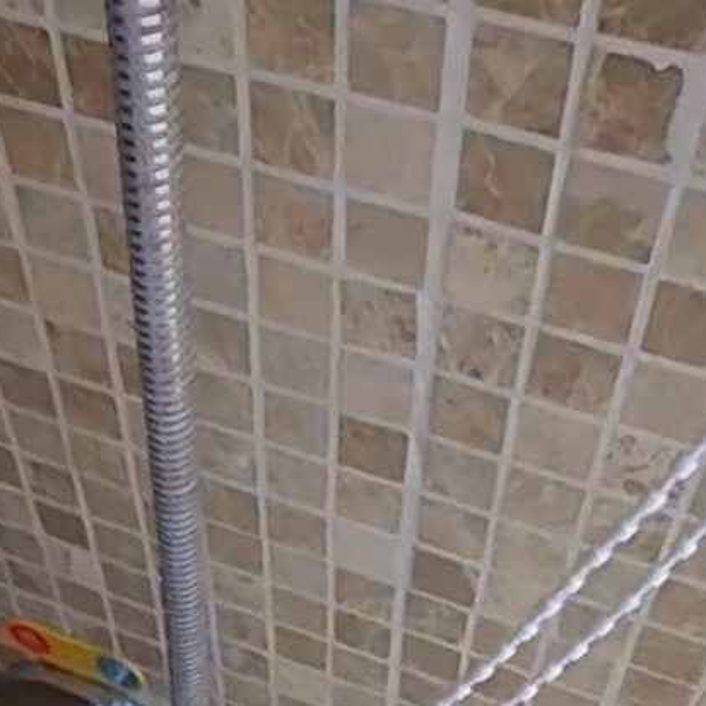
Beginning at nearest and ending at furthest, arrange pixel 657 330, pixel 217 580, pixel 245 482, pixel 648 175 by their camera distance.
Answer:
1. pixel 648 175
2. pixel 657 330
3. pixel 245 482
4. pixel 217 580

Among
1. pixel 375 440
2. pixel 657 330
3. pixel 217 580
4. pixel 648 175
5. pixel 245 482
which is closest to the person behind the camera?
pixel 648 175

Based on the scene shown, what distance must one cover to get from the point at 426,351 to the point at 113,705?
35.1 cm

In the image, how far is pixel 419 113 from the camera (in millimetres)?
277

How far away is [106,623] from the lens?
20.71 inches

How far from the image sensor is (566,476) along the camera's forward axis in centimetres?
33.4

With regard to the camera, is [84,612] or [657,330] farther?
[84,612]

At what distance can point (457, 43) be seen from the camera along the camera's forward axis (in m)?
0.259

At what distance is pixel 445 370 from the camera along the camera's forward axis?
32.7cm

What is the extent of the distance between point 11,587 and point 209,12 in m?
0.348

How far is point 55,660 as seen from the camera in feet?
1.832

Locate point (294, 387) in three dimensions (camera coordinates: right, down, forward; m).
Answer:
(-0.019, 0.012, 0.359)

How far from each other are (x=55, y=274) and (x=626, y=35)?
211 millimetres

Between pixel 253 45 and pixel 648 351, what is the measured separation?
131mm

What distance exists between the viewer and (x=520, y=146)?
0.270 metres

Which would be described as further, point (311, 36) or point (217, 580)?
point (217, 580)

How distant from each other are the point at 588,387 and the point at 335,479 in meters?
0.109

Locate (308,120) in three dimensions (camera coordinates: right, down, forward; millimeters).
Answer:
(-11, -61, 291)

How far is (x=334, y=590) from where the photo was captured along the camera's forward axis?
0.426 metres

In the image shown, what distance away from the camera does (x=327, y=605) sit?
1.425ft

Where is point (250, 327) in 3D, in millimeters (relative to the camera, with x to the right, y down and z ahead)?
(-32, -8, 347)

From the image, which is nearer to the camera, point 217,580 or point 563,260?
point 563,260

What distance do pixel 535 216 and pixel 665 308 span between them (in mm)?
42
